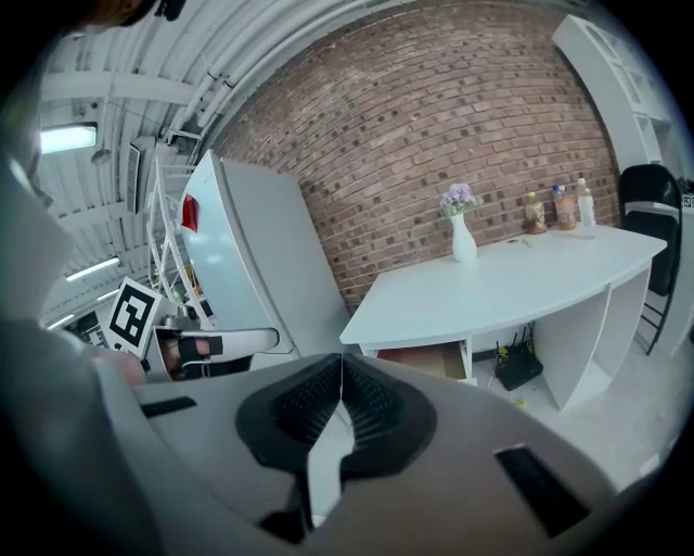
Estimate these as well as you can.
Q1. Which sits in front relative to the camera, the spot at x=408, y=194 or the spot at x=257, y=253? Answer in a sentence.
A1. That would be the spot at x=257, y=253.

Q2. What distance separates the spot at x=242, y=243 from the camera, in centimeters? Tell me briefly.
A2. Around 52cm.

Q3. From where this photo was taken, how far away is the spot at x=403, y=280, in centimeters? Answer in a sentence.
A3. I'd estimate 71cm.

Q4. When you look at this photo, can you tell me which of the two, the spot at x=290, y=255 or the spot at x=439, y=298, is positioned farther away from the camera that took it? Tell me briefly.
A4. Probably the spot at x=290, y=255.

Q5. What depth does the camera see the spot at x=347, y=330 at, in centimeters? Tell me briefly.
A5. Estimated at 49cm.

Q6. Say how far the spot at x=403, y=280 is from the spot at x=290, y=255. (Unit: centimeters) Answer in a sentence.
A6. My estimate is 53cm.

